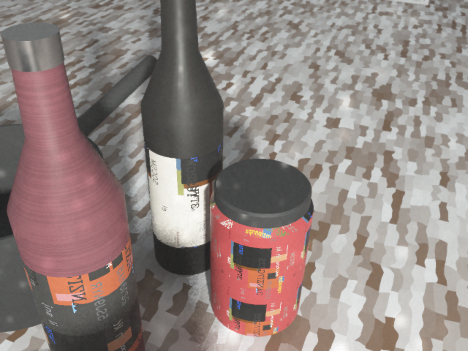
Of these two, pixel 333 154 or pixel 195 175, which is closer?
pixel 195 175

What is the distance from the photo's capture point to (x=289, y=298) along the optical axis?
44.2 cm

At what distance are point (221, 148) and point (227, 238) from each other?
10.0 centimetres

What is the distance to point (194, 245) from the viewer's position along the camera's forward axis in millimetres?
503

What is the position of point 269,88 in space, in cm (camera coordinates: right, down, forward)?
(6.6, -16.1, 91.3)

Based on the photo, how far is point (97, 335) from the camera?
1.185ft

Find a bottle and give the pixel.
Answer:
[68, 209]

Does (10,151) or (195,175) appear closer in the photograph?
(195,175)

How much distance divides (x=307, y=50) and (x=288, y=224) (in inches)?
29.95

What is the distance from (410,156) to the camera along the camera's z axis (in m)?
0.733

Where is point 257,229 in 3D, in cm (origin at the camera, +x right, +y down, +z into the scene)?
(1.8, 4.3, 38.8)

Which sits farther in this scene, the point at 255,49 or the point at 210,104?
the point at 255,49

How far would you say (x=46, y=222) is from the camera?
0.981 ft

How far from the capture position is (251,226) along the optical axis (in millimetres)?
386

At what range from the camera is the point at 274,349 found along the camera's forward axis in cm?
45.4

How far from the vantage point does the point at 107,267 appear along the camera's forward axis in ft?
1.093

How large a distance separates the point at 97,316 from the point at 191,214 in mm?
154

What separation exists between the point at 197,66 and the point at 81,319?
0.220 metres
